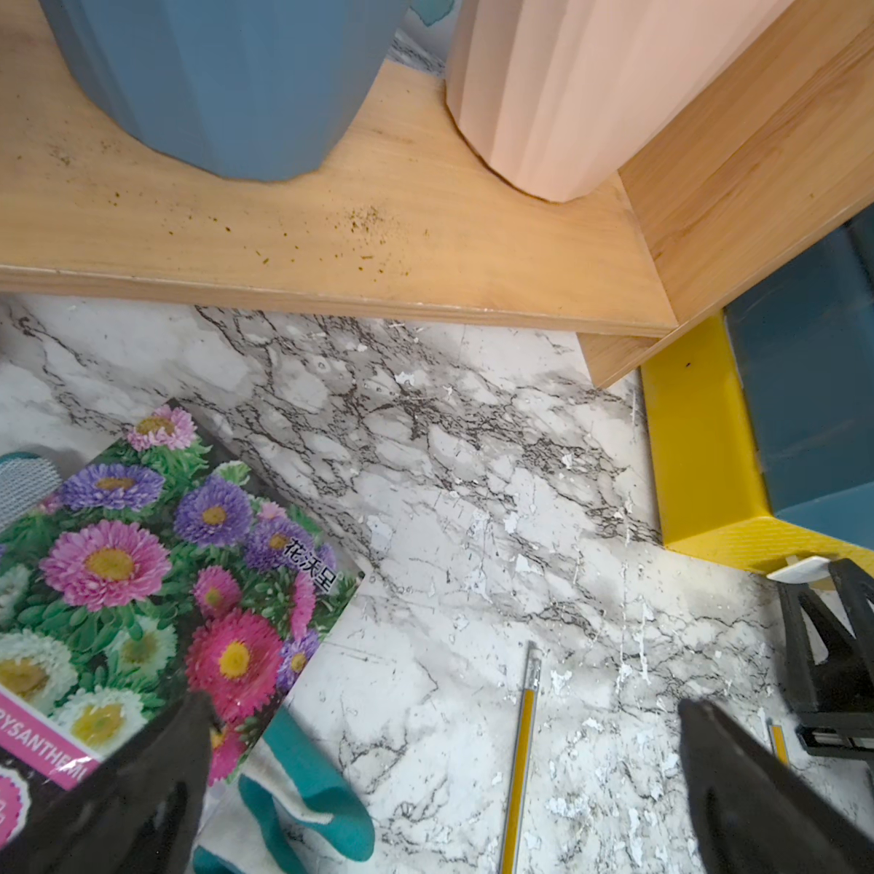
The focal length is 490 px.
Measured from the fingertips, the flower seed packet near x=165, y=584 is 13 centimetres away.
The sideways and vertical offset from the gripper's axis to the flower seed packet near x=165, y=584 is 10 centimetres left and 4 centimetres down.
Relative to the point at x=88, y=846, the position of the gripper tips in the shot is higher.
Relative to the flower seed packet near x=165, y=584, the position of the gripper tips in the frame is lower.
